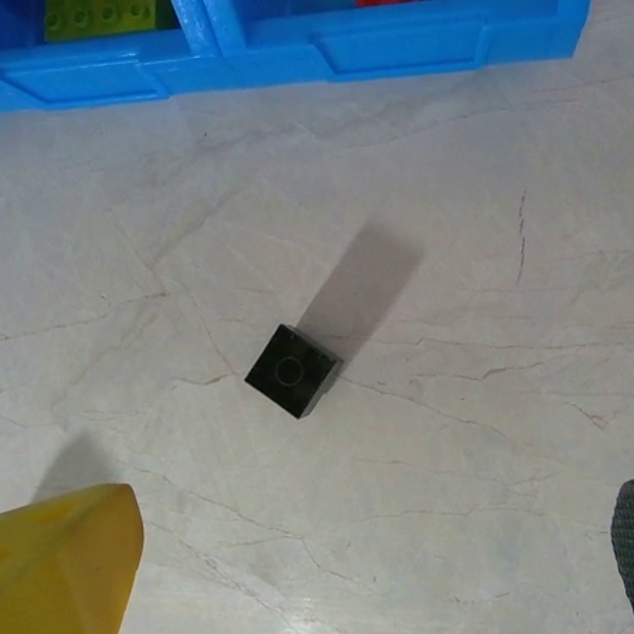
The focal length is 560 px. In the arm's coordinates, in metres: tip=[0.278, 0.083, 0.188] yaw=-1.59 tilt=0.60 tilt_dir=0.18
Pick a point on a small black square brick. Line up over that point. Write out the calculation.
Small black square brick: at (294, 370)
Spot straight below the gripper: (425, 424)
Gap right in the picture ≈ -0.059 m
Gap up in the picture ≈ 0.026 m
Picture right, in the arm's axes = (cos(yaw), sin(yaw)) = (cos(-1.59), sin(-1.59)) = (-0.019, -1.000)
Picture up, in the arm's axes = (-sin(yaw), cos(yaw)) = (1.000, -0.019)
Move = gap right * picture right + gap up * picture up = -0.059 * (-0.019, -1.000) + 0.026 * (1.000, -0.019) = (0.027, 0.059) m
Goal = tip + move = (0.278, 0.083) + (0.027, 0.059) = (0.305, 0.142) m
Length of the move = sqrt(0.027^2 + 0.059^2) = 0.065 m
Lined up before moving (within 0.02 m)? 0.065 >= 0.02, so no
